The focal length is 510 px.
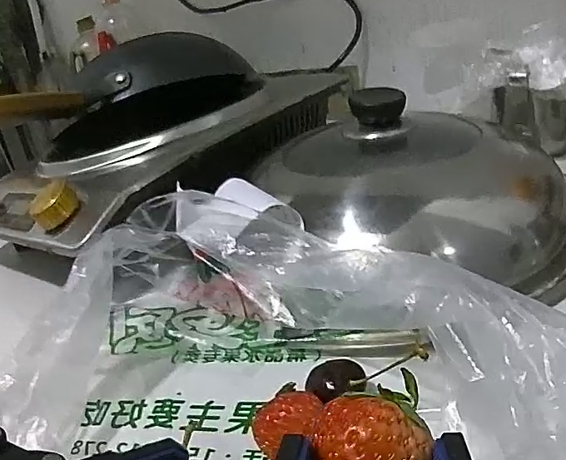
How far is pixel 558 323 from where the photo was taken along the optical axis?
17.1 cm

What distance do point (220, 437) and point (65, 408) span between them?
8.3 cm

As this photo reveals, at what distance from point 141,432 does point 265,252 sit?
0.118 m

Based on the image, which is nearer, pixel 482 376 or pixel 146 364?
pixel 482 376

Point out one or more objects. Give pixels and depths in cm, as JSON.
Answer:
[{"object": "crumpled plastic bag", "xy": [229, 385], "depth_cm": 27.1}, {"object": "wok", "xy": [156, 83], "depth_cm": 56.0}, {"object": "domed lid", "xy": [420, 194], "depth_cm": 31.3}]

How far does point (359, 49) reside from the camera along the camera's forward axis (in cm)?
64.6

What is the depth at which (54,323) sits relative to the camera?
24.9 cm

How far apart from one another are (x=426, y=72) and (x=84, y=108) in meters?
0.403

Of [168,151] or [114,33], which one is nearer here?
[168,151]

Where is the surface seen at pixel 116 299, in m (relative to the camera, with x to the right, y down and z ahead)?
(-0.106, 0.040, 0.313)

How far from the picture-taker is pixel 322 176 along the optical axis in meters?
0.346

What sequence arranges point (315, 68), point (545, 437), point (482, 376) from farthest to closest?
point (315, 68) > point (482, 376) > point (545, 437)

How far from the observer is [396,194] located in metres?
0.317

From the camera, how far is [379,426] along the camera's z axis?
109 millimetres

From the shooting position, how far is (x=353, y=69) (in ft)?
2.150

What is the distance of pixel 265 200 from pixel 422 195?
9.8cm

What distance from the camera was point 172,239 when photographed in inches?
12.17

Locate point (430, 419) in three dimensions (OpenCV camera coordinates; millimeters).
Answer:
(66, 85, 213)
